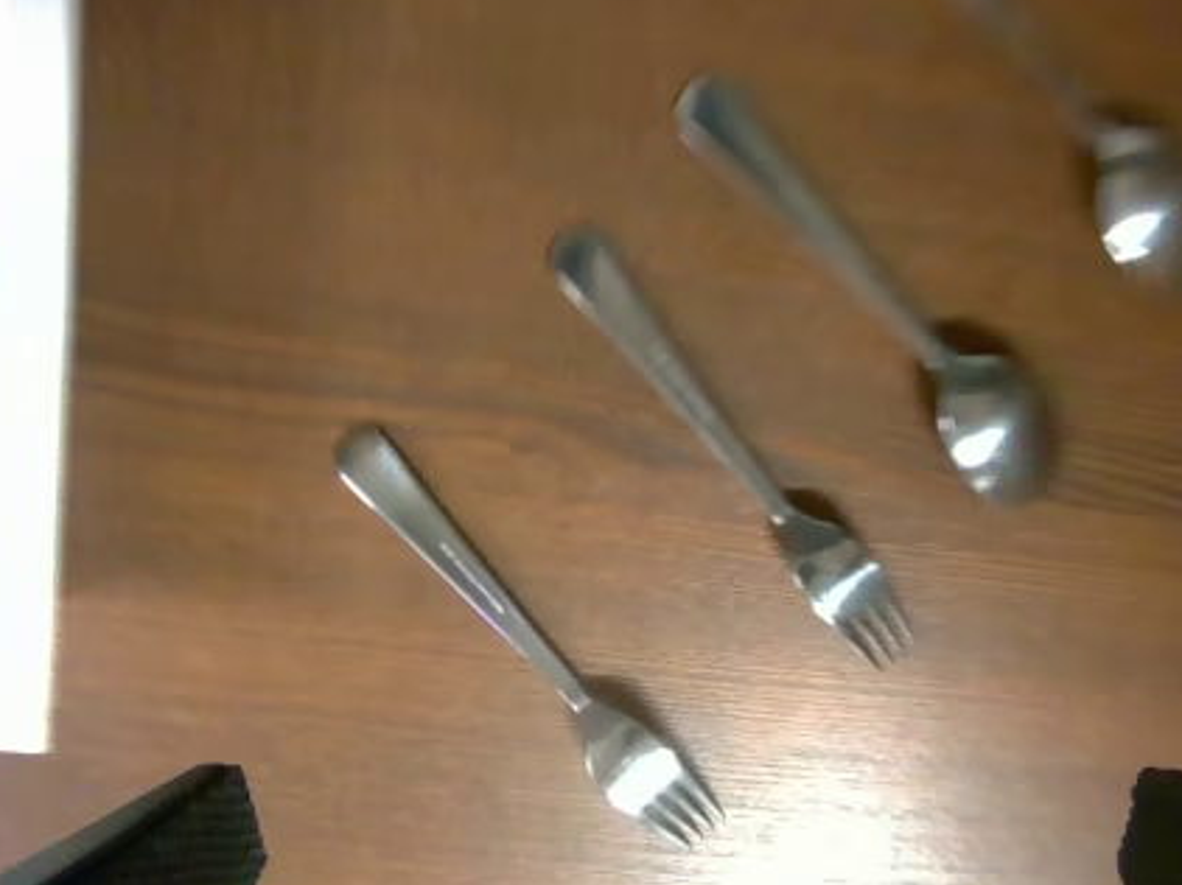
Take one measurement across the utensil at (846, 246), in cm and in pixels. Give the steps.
Physical size ≈ 18.3 cm
Edges: (705, 75), (1040, 481)
Size in pixels = √((1040 − 705)² + (481 − 75)²) = 526 px
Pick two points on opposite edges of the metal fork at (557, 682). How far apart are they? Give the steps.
Physical size ≈ 18.9 cm
Edges: (338, 443), (699, 838)
Size in pixels = √((699 − 338)² + (838 − 443)²) = 535 px
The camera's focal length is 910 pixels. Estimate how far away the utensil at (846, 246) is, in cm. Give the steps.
Depth = focal length × physical size ÷ size in pixels = 910 × 18.3 ÷ 526 = 31.7 cm
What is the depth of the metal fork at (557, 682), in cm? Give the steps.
Depth = focal length × physical size ÷ size in pixels = 910 × 18.9 ÷ 535 = 32.1 cm
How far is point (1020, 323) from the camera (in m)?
0.321
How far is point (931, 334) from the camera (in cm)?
31.7
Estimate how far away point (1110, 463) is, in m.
0.334
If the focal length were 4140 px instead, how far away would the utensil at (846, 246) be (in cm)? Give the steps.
Depth = focal length × physical size ÷ size in pixels = 4140 × 18.3 ÷ 526 = 144.0 cm
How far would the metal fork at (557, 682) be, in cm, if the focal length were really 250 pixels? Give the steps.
Depth = focal length × physical size ÷ size in pixels = 250 × 18.9 ÷ 535 = 8.8 cm
